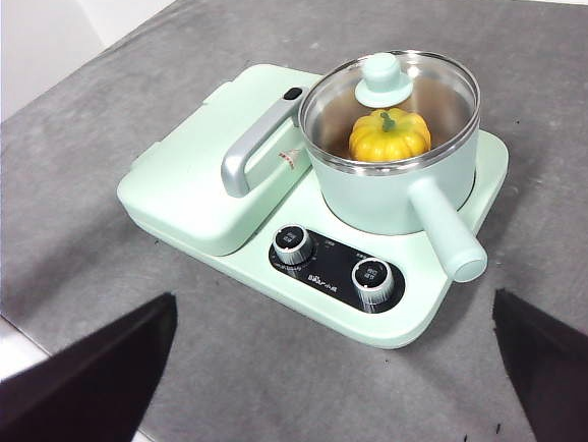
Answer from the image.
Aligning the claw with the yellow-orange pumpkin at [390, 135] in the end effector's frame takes 2.1 in right and 1.2 in down.
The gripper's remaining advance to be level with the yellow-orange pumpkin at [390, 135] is 12.5 in.
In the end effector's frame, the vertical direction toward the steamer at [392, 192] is down.
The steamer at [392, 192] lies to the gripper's right.
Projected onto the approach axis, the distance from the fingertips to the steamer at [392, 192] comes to 9.7 in.
